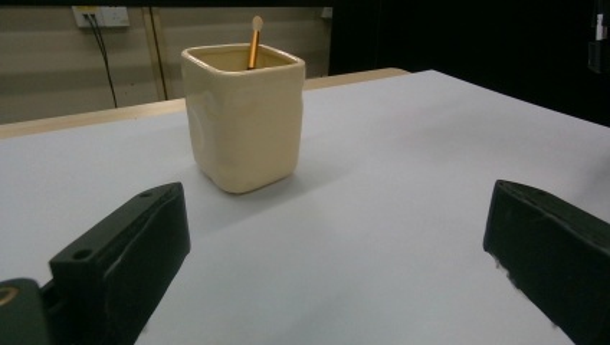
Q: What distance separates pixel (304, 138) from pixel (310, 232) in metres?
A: 0.157 m
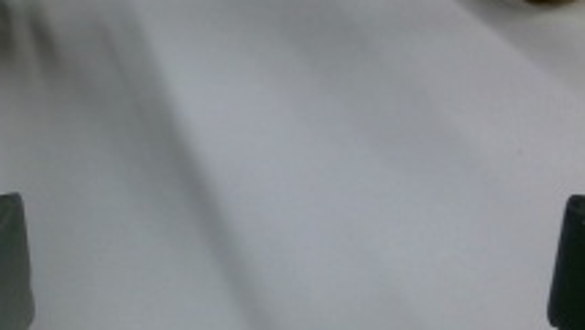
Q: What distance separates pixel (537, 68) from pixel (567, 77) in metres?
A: 0.014 m
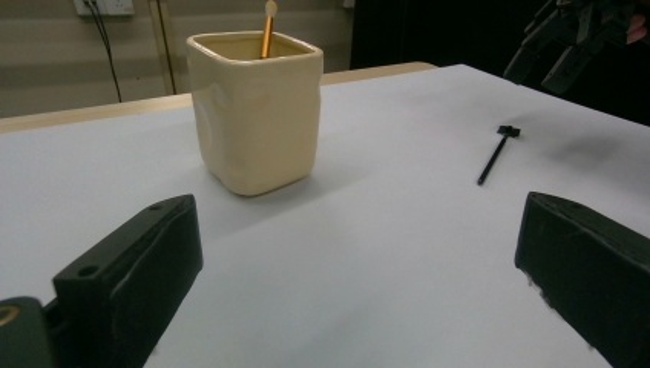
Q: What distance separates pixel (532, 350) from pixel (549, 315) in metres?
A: 0.032 m
